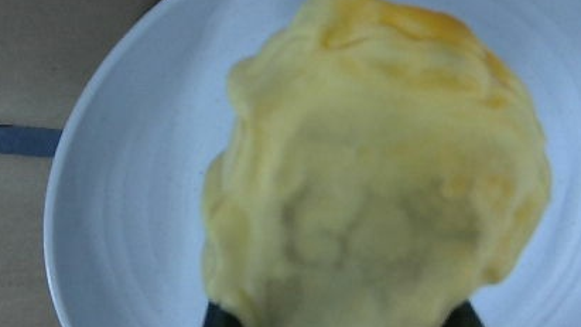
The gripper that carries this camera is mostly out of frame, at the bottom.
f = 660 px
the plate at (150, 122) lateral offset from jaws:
left 53 mm
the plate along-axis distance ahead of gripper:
42 mm
